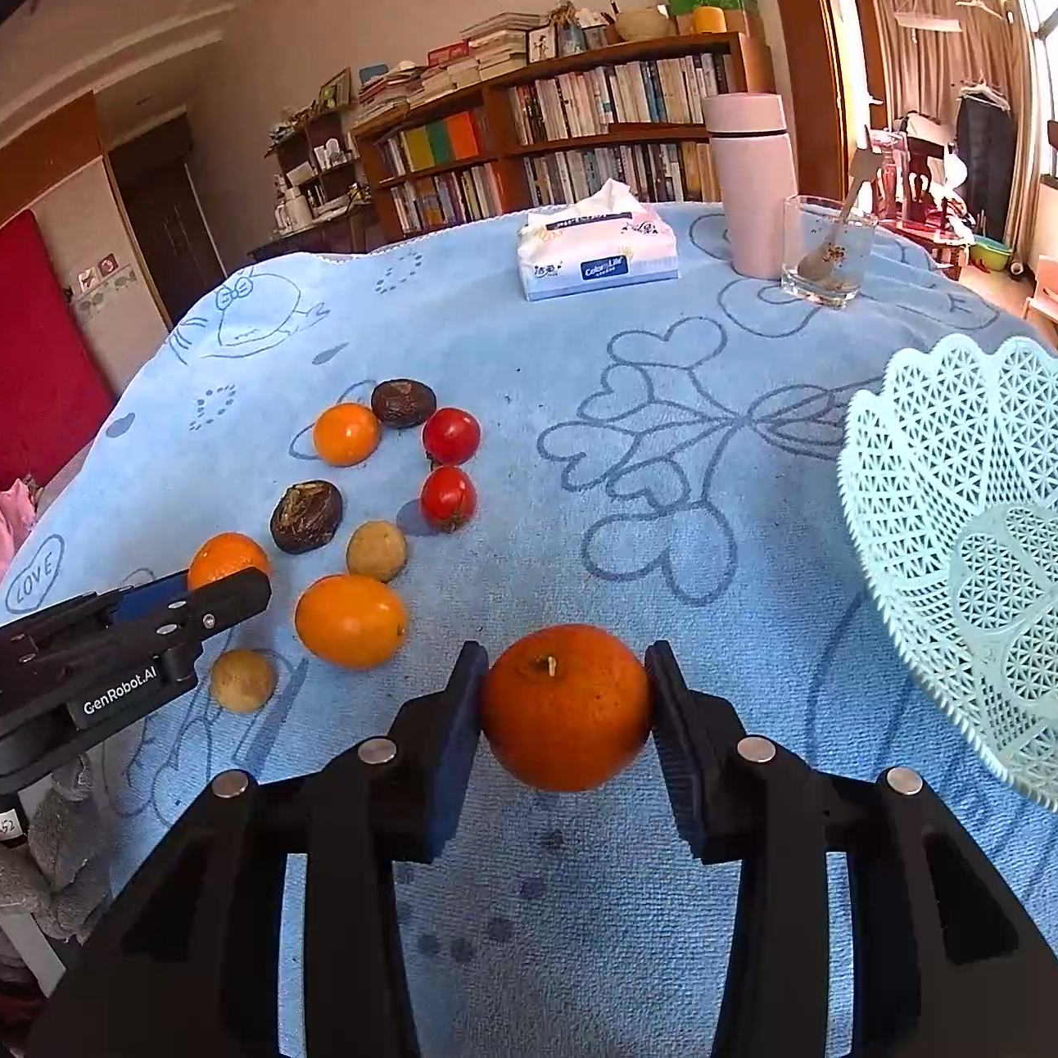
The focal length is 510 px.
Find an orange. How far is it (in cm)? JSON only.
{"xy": [565, 701], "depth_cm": 9.6}
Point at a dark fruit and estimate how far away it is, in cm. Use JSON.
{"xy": [305, 520], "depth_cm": 22.0}
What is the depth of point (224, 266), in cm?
371.6
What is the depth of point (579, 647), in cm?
10.5
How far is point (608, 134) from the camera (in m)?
1.057
